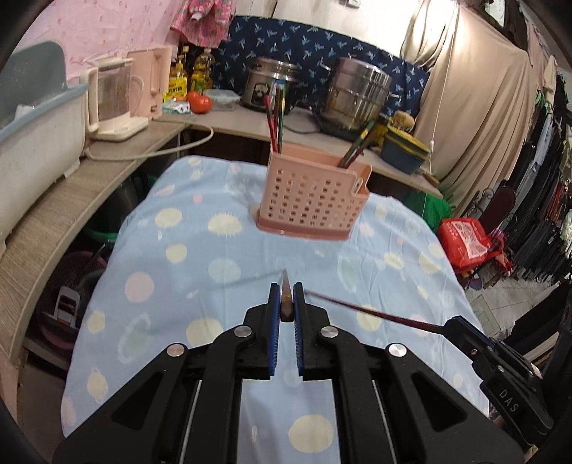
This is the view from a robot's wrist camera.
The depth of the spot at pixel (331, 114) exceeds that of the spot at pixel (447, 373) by 0.610 m.
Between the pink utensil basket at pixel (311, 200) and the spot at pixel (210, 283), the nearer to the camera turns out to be the spot at pixel (210, 283).
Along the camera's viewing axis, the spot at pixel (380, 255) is 0.419 m out.
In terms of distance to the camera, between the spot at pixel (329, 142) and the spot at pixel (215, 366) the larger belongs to the spot at pixel (329, 142).
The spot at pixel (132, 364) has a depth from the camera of 0.172 m.
